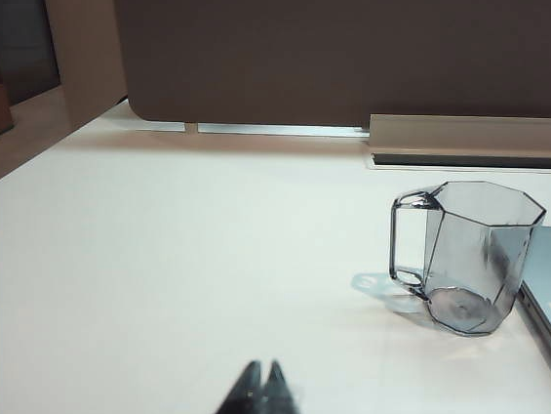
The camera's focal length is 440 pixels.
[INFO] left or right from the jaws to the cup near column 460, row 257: Right.
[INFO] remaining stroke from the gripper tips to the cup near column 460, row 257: 196 mm.
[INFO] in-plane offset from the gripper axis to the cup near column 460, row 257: Right by 118 mm; down by 111 mm.
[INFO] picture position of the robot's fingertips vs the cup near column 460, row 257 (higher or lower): Lower.
